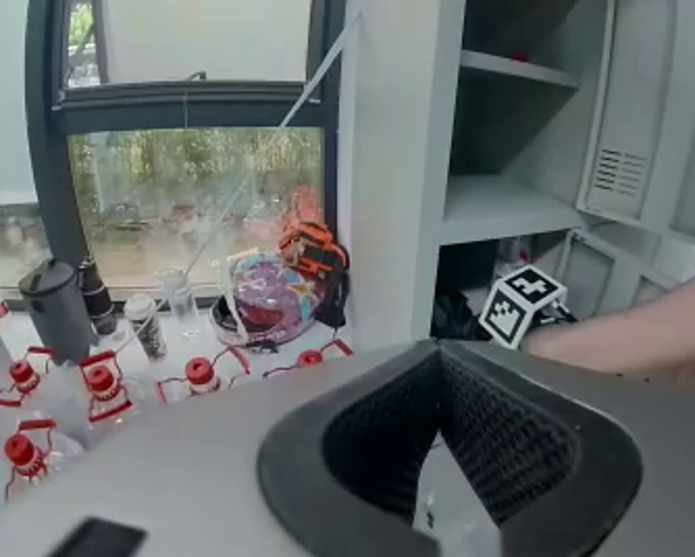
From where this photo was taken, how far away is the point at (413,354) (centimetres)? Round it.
Roughly 10 centimetres.
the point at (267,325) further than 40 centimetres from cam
Yep
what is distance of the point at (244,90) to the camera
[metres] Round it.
Looks like 0.83 metres.
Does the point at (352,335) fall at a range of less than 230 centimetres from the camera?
Yep
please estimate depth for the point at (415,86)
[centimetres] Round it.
Looks like 31 centimetres.
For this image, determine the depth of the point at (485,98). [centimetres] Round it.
Approximately 58 centimetres.
